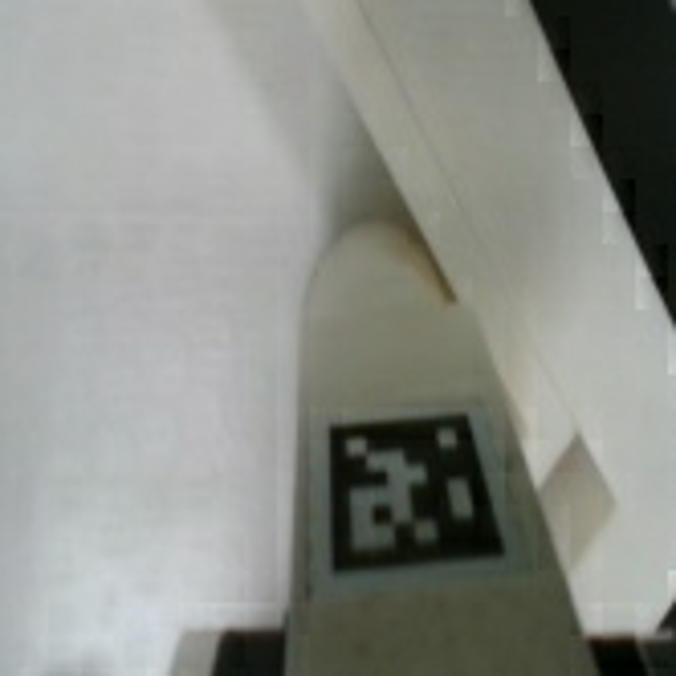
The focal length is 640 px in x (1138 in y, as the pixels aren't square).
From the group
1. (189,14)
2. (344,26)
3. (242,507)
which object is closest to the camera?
(344,26)

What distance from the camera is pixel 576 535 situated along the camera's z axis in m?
0.13

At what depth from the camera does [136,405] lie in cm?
14.0

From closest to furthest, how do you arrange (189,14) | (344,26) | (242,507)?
1. (344,26)
2. (189,14)
3. (242,507)

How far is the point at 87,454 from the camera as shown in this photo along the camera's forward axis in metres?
0.14

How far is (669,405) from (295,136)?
78 mm

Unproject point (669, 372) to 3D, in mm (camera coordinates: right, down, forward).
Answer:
(62, 4, 117)

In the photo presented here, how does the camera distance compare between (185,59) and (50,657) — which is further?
(50,657)

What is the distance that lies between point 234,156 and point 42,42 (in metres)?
0.04

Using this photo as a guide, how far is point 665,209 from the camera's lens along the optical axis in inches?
5.51

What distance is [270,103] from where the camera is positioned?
0.13m

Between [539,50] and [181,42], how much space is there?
0.219ft

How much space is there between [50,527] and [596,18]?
13.2cm

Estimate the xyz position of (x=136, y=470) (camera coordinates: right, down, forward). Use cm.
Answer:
(-4.4, 1.6, 14.4)

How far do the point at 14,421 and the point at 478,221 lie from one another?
3.88 inches

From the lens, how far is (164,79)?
12.7 cm

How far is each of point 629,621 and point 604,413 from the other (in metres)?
0.03

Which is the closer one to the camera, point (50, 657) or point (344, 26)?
point (344, 26)

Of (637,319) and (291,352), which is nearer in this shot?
(637,319)

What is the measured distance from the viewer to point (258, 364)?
5.51 inches

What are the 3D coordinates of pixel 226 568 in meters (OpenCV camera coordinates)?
(-0.026, 0.030, 0.150)

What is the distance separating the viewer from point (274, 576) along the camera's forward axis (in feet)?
0.49

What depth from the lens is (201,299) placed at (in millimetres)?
136
